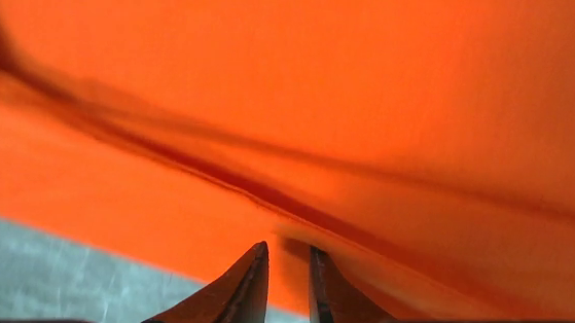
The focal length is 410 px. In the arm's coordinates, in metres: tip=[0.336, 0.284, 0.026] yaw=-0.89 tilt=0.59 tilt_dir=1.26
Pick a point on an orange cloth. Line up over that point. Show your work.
Orange cloth: pixel (408, 115)
Where the gripper would land: (294, 244)
Offset right in the picture ~ 0.037 m
Offset up in the picture ~ 0.051 m
Picture right, in the arm's axes = (cos(yaw), sin(yaw)) = (cos(-0.89), sin(-0.89)) = (0.629, -0.777)
Picture up, in the arm's axes = (-sin(yaw), cos(yaw)) = (0.777, 0.629)
Move = offset right * picture right + offset up * picture up = 0.037 * (0.629, -0.777) + 0.051 * (0.777, 0.629) = (0.063, 0.003) m
Target = tip + move = (0.336, 0.284) + (0.063, 0.003) = (0.399, 0.287) m
Length of the move = sqrt(0.063**2 + 0.003**2) = 0.063 m
Lined up to begin with (within 0.02 m)? 0.063 >= 0.02, so no
